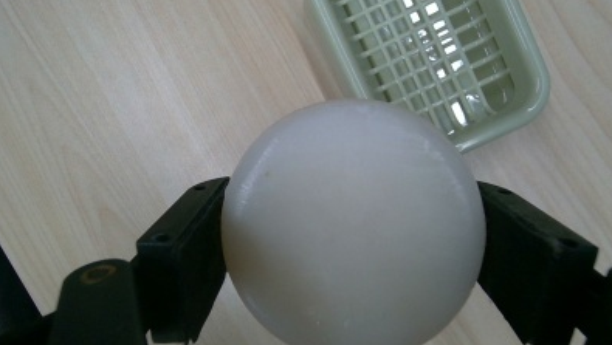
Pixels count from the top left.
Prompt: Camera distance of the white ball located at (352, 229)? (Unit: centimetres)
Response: 7.6 centimetres

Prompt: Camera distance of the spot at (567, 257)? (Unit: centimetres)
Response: 6.2 centimetres

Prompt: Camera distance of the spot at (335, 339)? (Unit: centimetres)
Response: 7.9 centimetres

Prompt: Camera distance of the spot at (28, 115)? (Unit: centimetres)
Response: 20.4 centimetres

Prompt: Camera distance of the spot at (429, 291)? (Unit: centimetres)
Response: 7.7 centimetres

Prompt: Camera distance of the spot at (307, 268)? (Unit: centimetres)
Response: 7.8 centimetres

